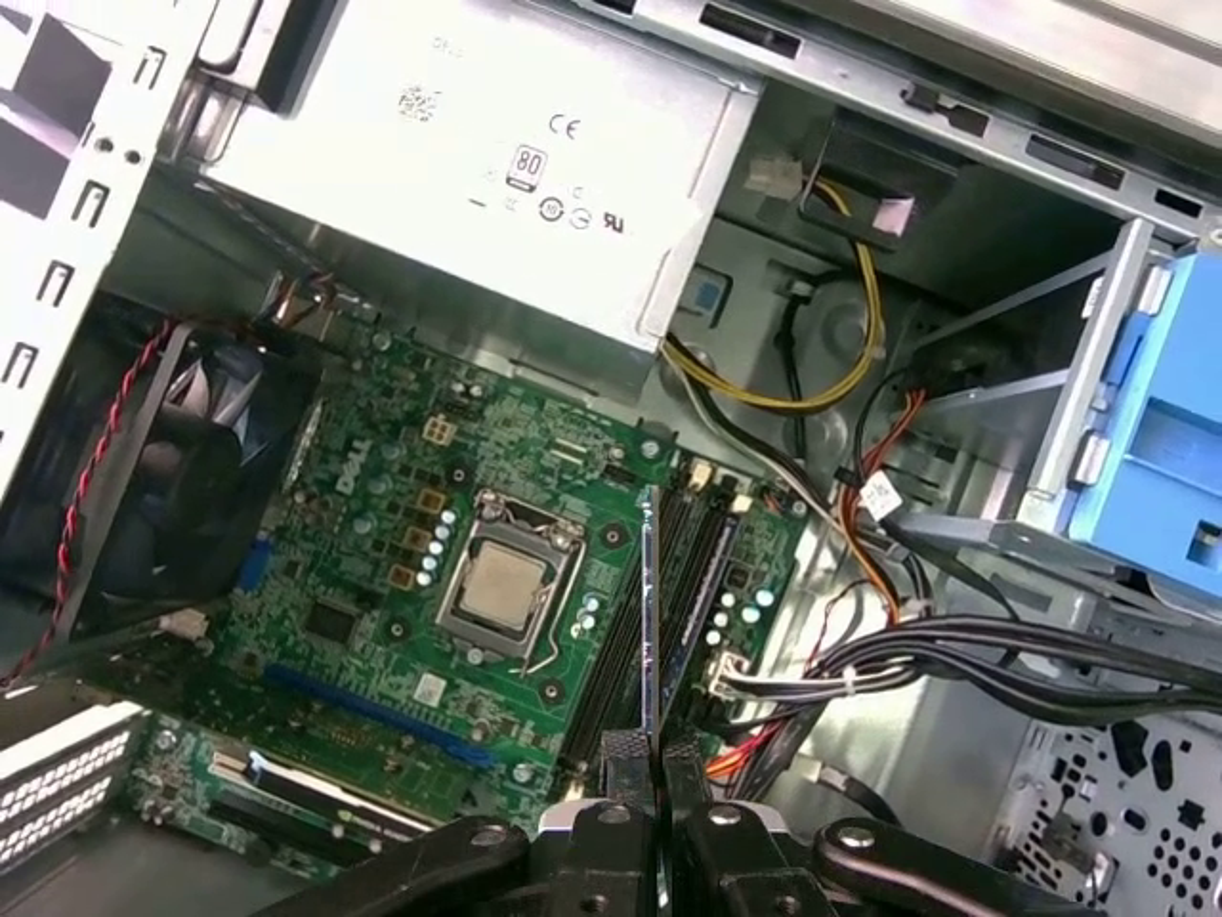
A person stands opposite the camera, facing it. Is 'reach left from the CPU socket' the right advice for getting the black fan?

No

A mislabeled point sits on the black fan although it was supposed to mark the CPU socket. Is the mistake an offset to the left or right?

Left

